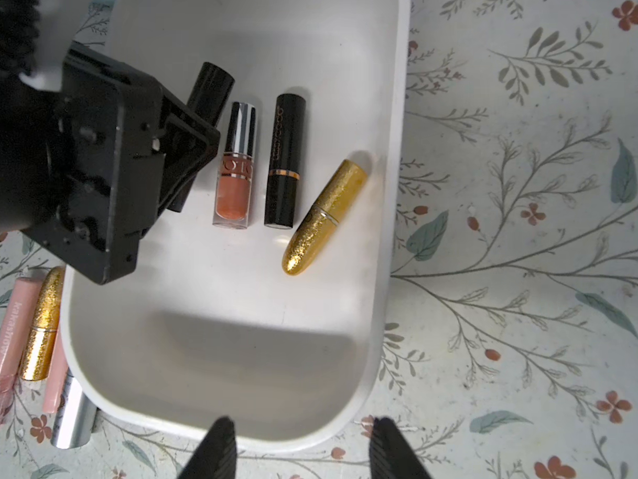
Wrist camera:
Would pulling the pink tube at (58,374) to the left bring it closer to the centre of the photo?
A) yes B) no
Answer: B)
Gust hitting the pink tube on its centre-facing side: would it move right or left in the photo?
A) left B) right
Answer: A)
